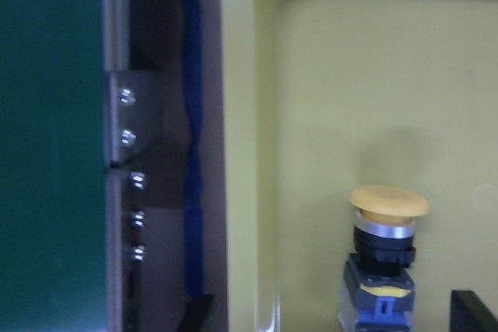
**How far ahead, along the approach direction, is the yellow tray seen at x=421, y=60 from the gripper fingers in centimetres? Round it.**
Counting only the direction the gripper points, the yellow tray seen at x=421, y=60 is ahead of the jaw tips by 7 centimetres.

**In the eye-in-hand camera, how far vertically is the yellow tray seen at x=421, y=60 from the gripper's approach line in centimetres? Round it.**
The up/down move of the end effector in its own frame that lines it up with the yellow tray seen at x=421, y=60 is 10 centimetres up.

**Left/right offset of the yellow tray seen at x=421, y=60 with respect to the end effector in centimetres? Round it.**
Taken left-right from the claw, the yellow tray seen at x=421, y=60 is located 5 centimetres to the right.

